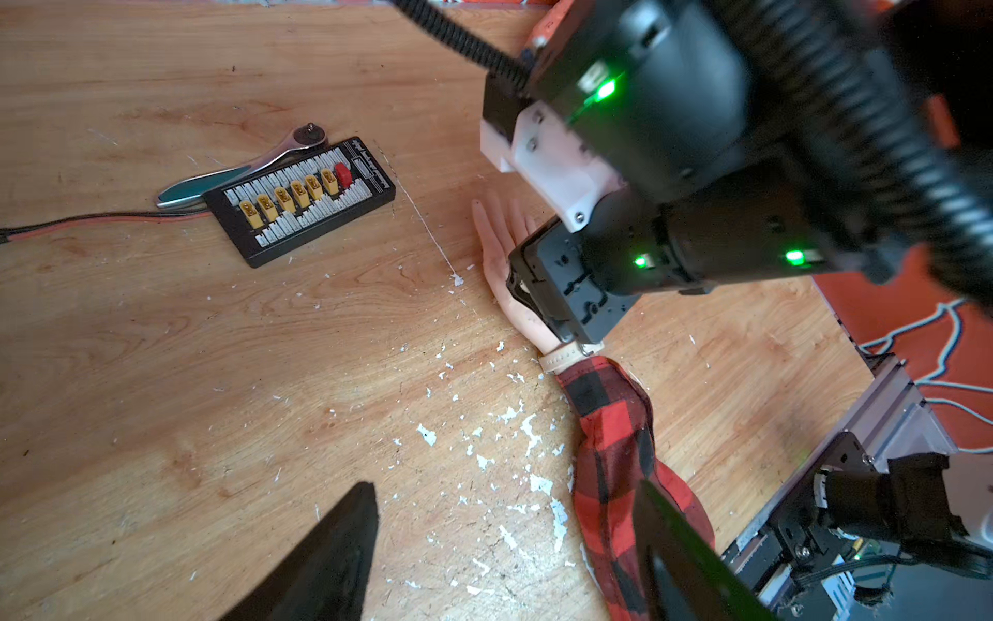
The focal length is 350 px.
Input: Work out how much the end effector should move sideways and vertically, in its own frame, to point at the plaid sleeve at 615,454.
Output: right by 9.5 cm, then down by 15.3 cm
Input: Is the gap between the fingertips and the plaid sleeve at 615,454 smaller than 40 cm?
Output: yes
